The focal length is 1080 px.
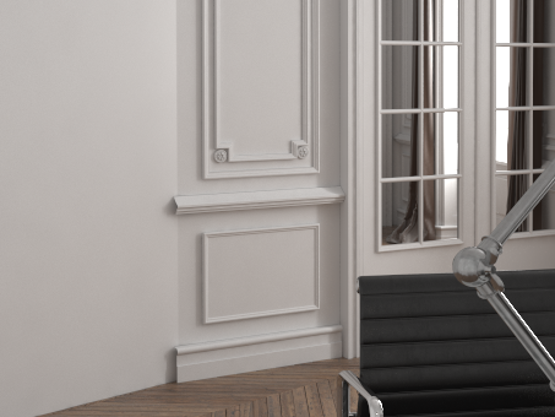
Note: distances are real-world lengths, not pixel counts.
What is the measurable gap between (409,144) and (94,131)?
1.61 m

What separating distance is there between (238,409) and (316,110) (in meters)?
1.43

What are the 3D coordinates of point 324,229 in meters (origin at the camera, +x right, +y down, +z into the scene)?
(0.22, 0.10, 5.19)

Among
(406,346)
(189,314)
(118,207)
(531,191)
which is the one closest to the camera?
(531,191)

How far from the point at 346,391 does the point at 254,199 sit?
2.66m

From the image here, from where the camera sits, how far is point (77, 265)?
14.8 ft

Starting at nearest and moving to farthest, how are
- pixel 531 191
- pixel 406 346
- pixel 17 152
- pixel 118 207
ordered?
1. pixel 531 191
2. pixel 406 346
3. pixel 17 152
4. pixel 118 207

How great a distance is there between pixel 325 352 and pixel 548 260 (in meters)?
1.39

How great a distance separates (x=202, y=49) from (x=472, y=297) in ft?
8.83

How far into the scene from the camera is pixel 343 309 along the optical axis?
17.2 feet

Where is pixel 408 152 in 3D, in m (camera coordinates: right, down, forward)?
(0.64, -0.27, 5.29)

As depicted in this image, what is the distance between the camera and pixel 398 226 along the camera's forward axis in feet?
17.4

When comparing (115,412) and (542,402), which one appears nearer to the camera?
(542,402)

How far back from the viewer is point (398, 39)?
5200 millimetres

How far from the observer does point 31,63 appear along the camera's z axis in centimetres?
429

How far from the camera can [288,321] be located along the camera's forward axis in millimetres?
5153

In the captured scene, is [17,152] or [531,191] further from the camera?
[17,152]

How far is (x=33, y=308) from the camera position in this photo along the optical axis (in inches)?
174

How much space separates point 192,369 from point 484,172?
70.5 inches

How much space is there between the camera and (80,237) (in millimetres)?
4518

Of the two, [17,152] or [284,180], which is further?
[284,180]

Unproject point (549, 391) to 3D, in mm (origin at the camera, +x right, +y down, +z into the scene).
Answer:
(591, 396, 2366)

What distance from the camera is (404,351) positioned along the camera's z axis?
233 centimetres
